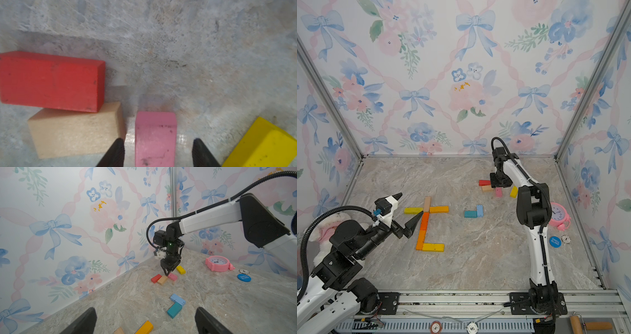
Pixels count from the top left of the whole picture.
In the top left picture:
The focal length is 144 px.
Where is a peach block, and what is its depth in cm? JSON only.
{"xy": [74, 131], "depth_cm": 10.0}
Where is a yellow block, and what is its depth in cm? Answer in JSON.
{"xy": [262, 156], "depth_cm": 10.7}
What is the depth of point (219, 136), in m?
0.120
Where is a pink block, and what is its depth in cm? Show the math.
Location: (155, 158)
Edges: (135, 152), (175, 152)
Size in pixels = 175 - 135 = 40 px
True size: about 2.9 cm
Depth = focal length * true size / size in pixels = 144 * 2.9 / 40 = 10.4 cm
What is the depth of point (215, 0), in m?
0.097
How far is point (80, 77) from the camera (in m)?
0.091
